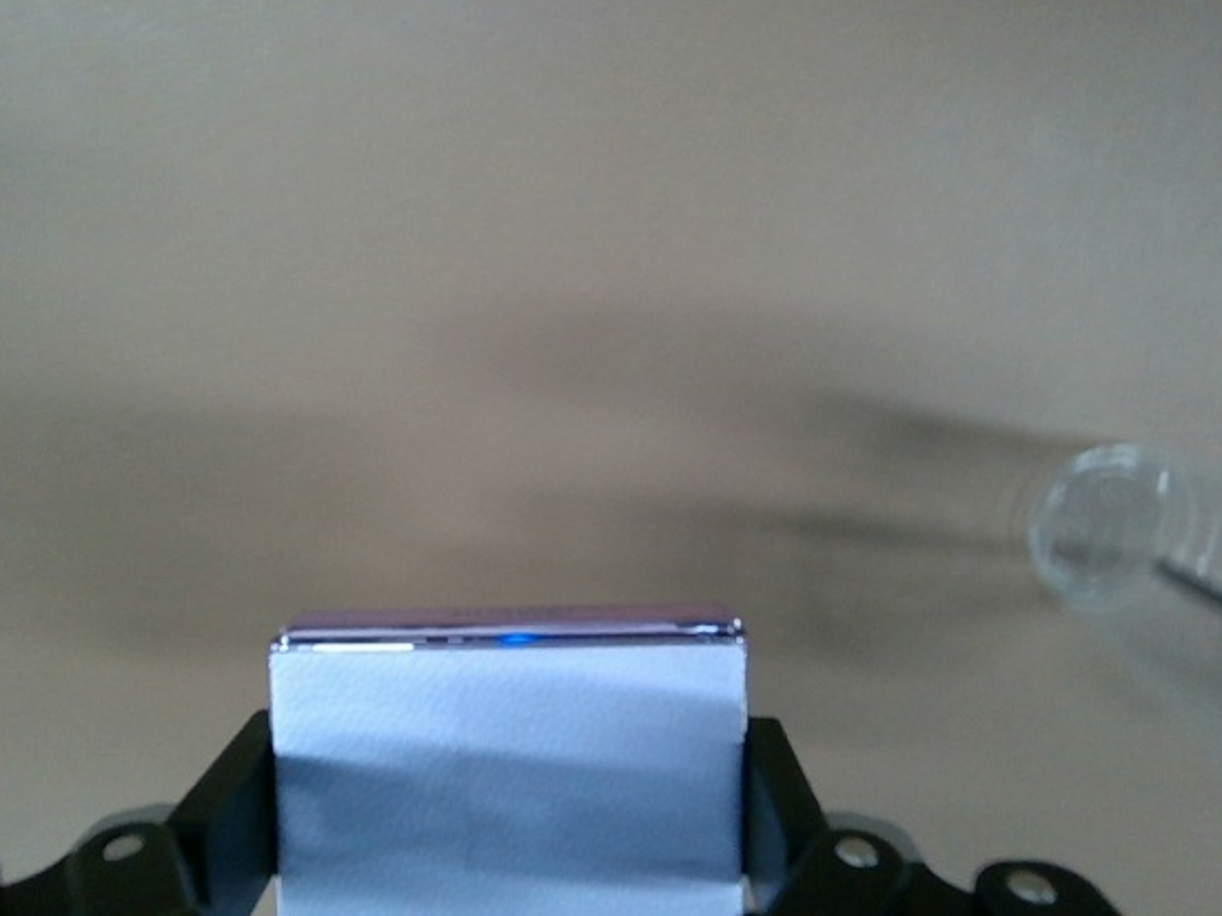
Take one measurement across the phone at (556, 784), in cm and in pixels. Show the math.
Actual size ≈ 7.5 cm
Opposite edges: (278, 784), (739, 784)
Size in the image = 739 − 278 = 461 px
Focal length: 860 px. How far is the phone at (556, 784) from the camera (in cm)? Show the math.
Depth = focal length × actual size / size in the image = 860 × 7.5 / 461 = 14.0 cm
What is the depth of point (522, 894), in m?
0.140
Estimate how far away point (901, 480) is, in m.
0.312
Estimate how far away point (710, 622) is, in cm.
14.4
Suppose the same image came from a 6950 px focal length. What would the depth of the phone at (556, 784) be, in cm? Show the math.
Depth = focal length × actual size / size in the image = 6950 × 7.5 / 461 = 113.1 cm
